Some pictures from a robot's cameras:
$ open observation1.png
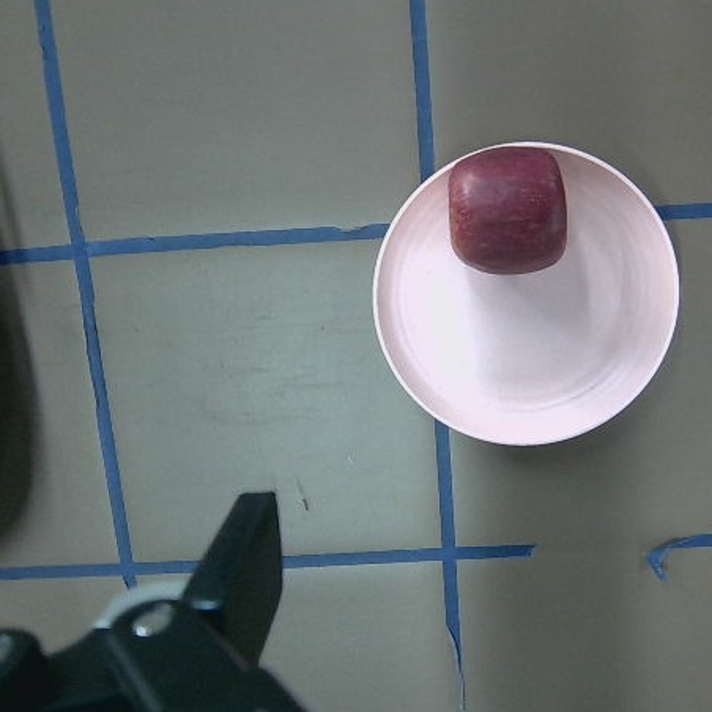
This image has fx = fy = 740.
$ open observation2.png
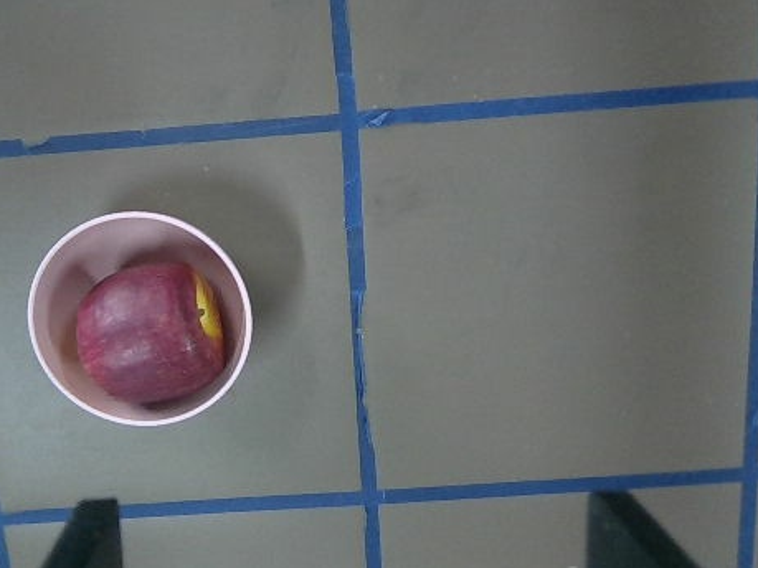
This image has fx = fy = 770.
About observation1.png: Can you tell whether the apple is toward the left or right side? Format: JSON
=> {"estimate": "right"}
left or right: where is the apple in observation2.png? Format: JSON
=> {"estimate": "left"}
